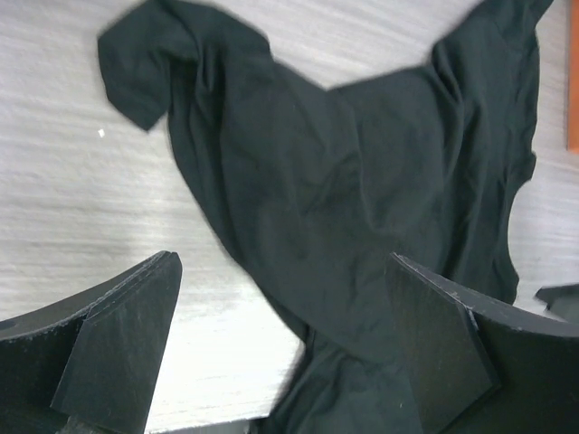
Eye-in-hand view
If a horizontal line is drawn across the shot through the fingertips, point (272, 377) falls below it.
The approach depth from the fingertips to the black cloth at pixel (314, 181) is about 12cm.
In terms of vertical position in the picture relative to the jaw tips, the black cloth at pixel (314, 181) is further up.
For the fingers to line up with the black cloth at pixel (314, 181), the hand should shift 2cm to the right.
